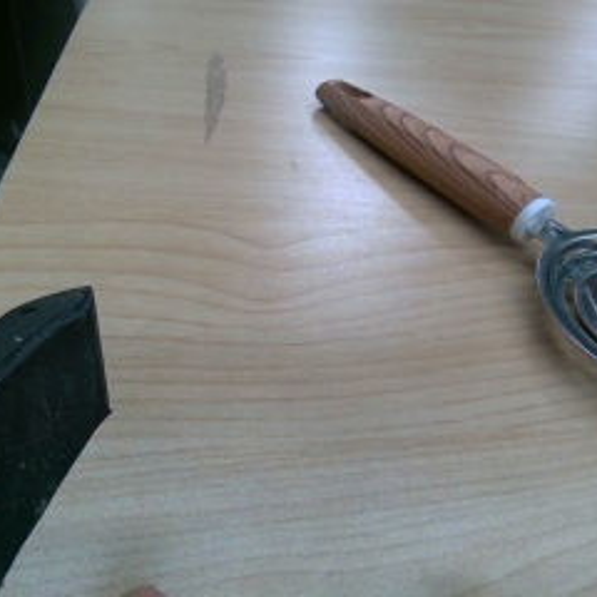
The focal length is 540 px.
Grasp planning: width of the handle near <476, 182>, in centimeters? roughly 1.8 centimetres
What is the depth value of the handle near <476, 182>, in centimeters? roughly 19.4 centimetres
